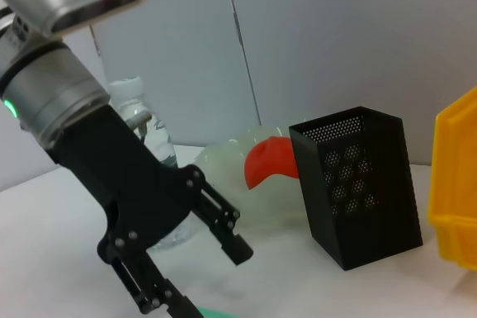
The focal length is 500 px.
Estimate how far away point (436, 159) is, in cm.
33.6
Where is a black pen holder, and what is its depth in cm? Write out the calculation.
Position in the image: (357, 186)
Edges: (342, 112), (374, 261)
Span in the image = sqrt((374 - 342)^2 + (261 - 112)^2) = 152 px
Physical span: about 13.0 cm
Depth = focal length * physical span / span in the image = 500 * 13.0 / 152 = 42.8 cm
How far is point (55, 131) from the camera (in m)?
0.321
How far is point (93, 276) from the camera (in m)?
0.499
